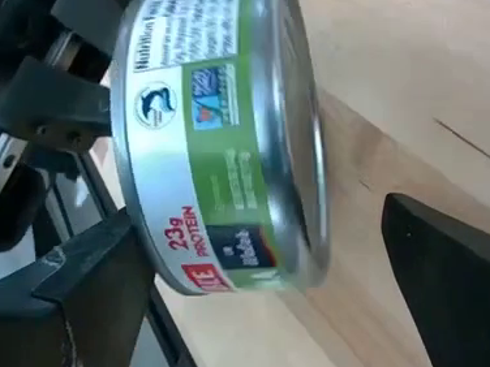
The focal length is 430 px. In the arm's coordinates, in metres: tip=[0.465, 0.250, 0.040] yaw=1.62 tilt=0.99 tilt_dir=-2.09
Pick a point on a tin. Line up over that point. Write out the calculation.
Tin: at (219, 149)
Where the gripper would land: (380, 212)
Gap right in the picture: about 0.019 m (measured in the arm's xy plane; from this camera angle, the point appears left of the landing spot)
Gap up in the picture: about 0.014 m
Picture right, in the arm's axes = (cos(yaw), sin(yaw)) = (cos(1.62), sin(1.62)) = (-0.049, 0.999)
Picture up, in the arm's axes = (-sin(yaw), cos(yaw)) = (-0.999, -0.049)
Move = gap right * picture right + gap up * picture up = 0.019 * (-0.049, 0.999) + 0.014 * (-0.999, -0.049) = (-0.015, 0.018) m
Target = tip + move = (0.465, 0.250) + (-0.015, 0.018) = (0.450, 0.268) m
Length of the move = sqrt((-0.015)^2 + 0.018^2) = 0.023 m
Lined up to begin with (within 0.02 m)? 0.023 >= 0.02, so no
